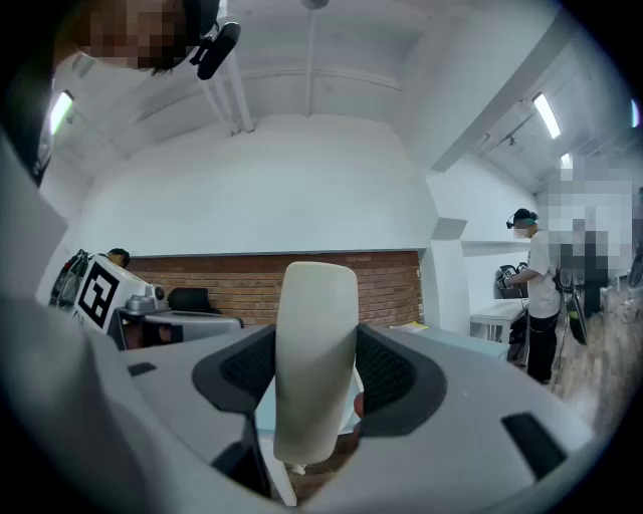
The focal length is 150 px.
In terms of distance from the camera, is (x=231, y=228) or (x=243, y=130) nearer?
(x=231, y=228)

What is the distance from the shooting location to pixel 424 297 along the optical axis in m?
1.191

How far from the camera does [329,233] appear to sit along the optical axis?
44.48 inches

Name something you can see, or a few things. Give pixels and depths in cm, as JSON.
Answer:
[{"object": "handset", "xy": [316, 361], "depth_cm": 7.7}]

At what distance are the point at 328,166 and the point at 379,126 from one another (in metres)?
1.063

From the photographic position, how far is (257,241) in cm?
107.1

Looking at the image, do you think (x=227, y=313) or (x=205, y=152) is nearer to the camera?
(x=227, y=313)

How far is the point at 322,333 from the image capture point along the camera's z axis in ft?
0.265

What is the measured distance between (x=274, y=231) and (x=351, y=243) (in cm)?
58.0

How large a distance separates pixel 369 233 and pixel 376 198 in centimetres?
34.8

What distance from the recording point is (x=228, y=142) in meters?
1.275

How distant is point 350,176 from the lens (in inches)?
49.80

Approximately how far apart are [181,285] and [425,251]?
2.228m

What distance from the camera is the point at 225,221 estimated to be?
42.62 inches

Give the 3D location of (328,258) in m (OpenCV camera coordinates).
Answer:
(0.071, 0.047, 1.237)

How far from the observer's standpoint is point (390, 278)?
1239 mm

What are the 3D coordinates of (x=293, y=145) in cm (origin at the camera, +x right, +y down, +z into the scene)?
(-25.2, -106.8, 130.6)

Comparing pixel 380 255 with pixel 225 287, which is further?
pixel 380 255
